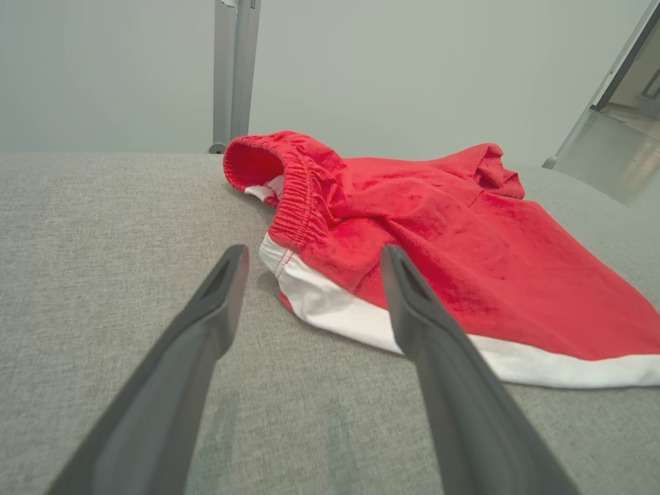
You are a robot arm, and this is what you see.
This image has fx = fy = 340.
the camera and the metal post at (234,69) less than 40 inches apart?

Yes

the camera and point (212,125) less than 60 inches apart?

Yes

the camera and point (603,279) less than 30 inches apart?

Yes

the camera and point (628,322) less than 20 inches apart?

Yes

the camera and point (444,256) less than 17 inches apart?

Yes

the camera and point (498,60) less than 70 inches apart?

Yes

